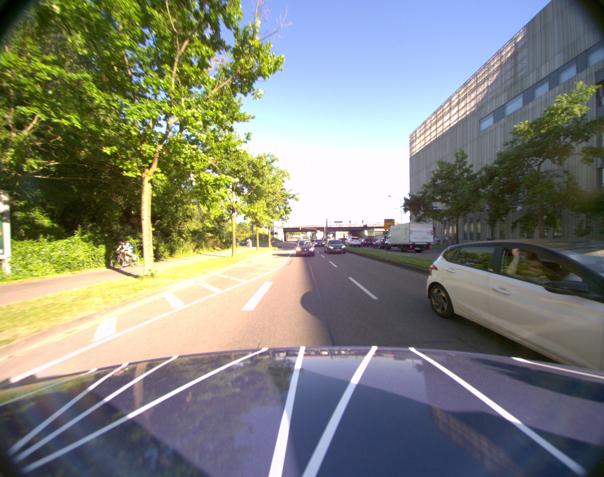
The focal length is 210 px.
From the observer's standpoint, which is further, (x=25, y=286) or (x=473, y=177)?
(x=473, y=177)

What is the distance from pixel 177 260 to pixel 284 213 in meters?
20.0

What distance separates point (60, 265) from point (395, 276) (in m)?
15.1

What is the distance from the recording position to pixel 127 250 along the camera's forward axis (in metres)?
11.5

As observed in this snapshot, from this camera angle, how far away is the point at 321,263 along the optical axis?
1381 centimetres

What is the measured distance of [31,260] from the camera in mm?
9476

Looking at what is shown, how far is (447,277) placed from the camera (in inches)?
149

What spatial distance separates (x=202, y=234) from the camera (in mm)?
27460

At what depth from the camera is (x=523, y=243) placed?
85.3 ft

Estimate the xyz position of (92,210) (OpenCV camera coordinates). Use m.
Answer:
(-19.54, -2.77, 19.66)

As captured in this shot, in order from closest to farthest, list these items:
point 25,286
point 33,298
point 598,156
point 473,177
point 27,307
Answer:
point 27,307, point 33,298, point 25,286, point 598,156, point 473,177

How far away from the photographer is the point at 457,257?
3.89 meters

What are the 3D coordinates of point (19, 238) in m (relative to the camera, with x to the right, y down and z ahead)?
(-15.27, -0.14, 11.41)

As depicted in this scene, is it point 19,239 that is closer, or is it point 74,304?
point 74,304

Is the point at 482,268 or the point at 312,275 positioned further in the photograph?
the point at 312,275

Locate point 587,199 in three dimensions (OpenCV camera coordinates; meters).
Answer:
(19.81, -2.86, 14.77)

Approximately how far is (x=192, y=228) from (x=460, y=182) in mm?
35801

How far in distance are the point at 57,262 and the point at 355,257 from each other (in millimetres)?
17195

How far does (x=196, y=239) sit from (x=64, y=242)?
558 inches

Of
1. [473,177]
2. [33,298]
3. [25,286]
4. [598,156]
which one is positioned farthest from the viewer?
[473,177]

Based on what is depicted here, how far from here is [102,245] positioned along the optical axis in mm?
11774

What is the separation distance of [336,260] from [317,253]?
620 cm

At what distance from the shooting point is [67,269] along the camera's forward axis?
10.6 meters
